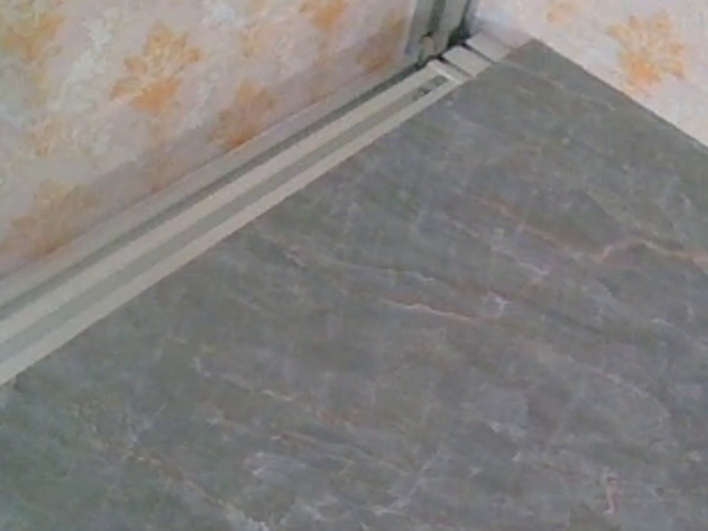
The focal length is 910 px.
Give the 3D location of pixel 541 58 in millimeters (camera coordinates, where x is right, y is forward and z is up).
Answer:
(132, 641, 144)

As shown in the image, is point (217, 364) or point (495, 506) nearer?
point (495, 506)

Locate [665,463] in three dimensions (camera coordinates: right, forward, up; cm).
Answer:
(14.9, 41.1, -9.4)

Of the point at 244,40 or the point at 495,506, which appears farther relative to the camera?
the point at 244,40

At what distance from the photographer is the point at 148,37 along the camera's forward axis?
47.7cm

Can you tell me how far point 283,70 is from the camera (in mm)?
586

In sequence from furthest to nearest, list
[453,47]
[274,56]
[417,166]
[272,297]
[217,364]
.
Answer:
1. [453,47]
2. [274,56]
3. [417,166]
4. [272,297]
5. [217,364]

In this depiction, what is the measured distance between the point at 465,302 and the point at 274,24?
0.680 feet

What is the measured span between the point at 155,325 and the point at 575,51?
0.377 metres

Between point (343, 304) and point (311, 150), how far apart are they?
0.127 m

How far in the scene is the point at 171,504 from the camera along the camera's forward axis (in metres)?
0.359

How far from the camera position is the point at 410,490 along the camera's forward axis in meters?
0.379

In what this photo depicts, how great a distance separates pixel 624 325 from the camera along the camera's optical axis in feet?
1.548

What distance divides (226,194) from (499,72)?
22.1cm

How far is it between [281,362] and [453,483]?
0.316 feet

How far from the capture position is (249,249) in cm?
46.4

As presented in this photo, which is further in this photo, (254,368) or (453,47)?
(453,47)

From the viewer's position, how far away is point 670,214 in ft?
1.797

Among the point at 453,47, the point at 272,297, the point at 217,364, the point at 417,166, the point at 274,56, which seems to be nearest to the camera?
the point at 217,364

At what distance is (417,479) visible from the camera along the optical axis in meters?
0.384

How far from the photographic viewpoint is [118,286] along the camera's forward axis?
1.422 ft

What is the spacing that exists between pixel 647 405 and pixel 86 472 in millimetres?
261

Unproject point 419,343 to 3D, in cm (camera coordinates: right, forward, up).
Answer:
(3.2, 43.9, -3.8)
